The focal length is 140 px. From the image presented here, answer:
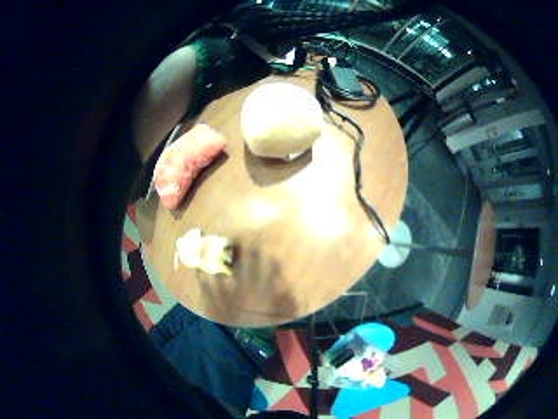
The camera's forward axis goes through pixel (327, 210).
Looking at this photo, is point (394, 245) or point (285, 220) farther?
point (394, 245)

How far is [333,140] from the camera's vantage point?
0.248 metres

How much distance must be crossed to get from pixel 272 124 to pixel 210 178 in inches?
6.76

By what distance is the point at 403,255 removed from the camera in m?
1.175

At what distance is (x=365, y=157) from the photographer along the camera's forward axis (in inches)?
10.19

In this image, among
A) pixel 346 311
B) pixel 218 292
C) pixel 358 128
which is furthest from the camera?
pixel 346 311

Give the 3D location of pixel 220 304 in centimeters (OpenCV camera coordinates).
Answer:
(-18.5, 16.2, 16.6)

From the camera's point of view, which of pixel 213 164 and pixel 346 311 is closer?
pixel 213 164

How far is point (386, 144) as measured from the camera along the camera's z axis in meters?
0.276

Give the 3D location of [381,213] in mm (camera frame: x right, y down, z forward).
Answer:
(99, 5, 251)

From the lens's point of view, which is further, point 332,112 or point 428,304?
point 428,304

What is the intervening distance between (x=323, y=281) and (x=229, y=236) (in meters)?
0.165

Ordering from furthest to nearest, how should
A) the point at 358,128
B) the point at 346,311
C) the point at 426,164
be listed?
the point at 426,164 > the point at 346,311 > the point at 358,128

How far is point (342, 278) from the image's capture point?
0.220 m

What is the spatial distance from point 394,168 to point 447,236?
1809 mm

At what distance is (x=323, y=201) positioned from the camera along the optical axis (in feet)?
0.753

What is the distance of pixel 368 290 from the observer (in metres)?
1.167

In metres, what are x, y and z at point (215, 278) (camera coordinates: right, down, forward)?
(-0.187, 0.112, 0.173)

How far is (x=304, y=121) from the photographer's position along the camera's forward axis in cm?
12.0

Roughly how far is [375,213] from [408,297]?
61.96 inches

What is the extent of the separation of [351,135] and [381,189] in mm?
123

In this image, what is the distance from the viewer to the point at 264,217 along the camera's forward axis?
0.204 m

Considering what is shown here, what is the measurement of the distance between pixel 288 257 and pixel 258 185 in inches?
4.75
